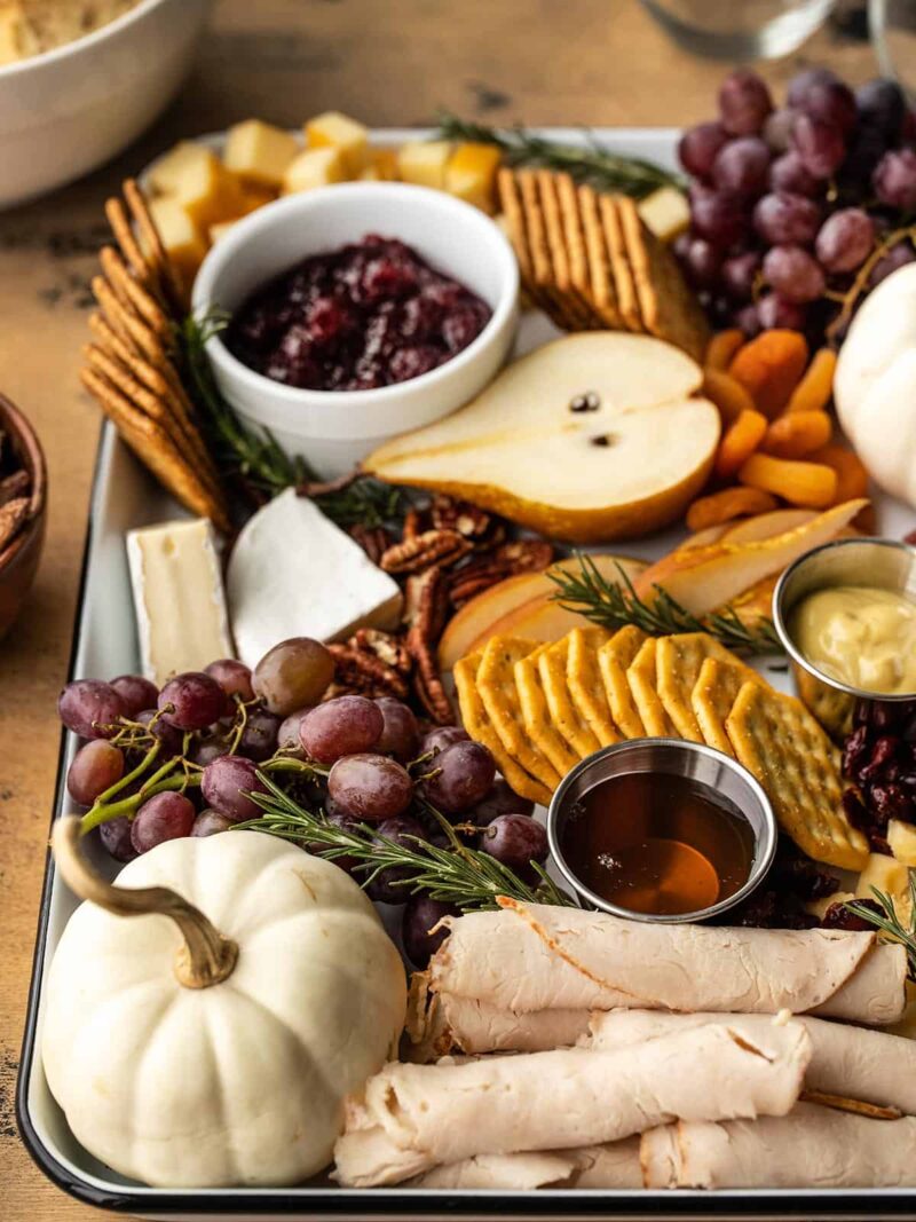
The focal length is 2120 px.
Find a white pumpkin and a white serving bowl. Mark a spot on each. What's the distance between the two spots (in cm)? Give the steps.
White pumpkin: pixel (219, 1009), depth ≈ 45.6 cm
White serving bowl: pixel (328, 231), depth ≈ 64.5 cm
Offset across the image ≈ 20.1 cm
Depth offset = 64.5 - 45.6 = 18.9 cm
Total distance = sqrt(offset across the image^2 + depth offset^2) = sqrt(20.1^2 + 18.9^2) = 27.6 cm
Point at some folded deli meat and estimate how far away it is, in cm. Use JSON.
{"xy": [566, 1098], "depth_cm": 45.8}
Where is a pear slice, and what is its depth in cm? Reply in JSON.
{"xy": [573, 439], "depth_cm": 60.1}
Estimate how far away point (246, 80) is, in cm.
76.0
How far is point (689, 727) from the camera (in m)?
0.532
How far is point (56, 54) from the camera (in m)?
0.623
